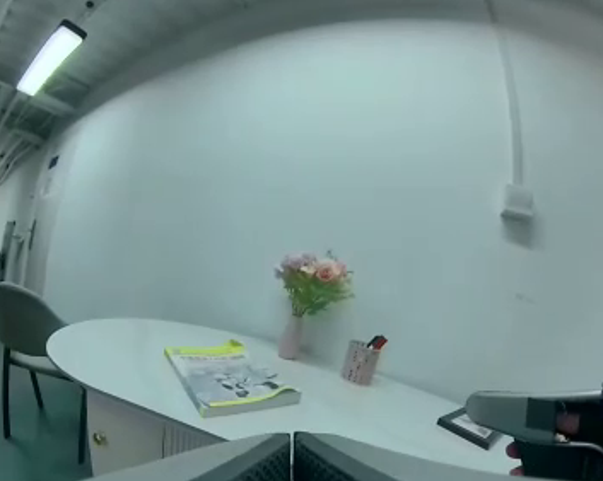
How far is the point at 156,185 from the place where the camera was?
4.348 feet

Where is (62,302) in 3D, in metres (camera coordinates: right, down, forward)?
(-1.972, 0.392, 1.623)

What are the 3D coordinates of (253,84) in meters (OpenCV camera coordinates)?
(-0.219, -0.765, 1.218)

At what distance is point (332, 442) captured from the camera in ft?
0.257

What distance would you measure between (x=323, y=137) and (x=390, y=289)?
606 mm

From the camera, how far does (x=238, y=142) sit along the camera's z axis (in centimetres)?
114.7

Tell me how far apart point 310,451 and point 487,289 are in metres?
0.791

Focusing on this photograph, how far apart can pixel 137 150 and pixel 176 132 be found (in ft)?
1.219

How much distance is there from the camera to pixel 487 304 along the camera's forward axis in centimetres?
64.2

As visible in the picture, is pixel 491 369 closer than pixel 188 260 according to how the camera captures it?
Yes

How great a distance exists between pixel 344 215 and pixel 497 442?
0.749 m

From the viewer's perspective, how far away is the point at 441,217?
0.759 m

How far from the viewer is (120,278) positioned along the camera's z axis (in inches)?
50.89

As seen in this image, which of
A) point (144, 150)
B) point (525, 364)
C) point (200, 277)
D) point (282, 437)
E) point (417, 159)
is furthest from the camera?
point (144, 150)

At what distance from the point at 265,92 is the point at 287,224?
0.674 metres

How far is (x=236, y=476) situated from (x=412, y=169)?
91.7 cm

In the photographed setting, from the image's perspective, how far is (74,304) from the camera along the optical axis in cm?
151.7

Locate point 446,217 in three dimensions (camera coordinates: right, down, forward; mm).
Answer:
(439, -86, 754)

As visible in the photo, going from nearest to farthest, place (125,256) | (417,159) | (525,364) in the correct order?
(525,364) < (417,159) < (125,256)

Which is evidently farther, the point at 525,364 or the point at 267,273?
the point at 267,273

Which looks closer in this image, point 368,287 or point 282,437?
point 282,437

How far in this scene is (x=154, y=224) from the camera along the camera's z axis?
4.109 ft

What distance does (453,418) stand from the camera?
41.2cm
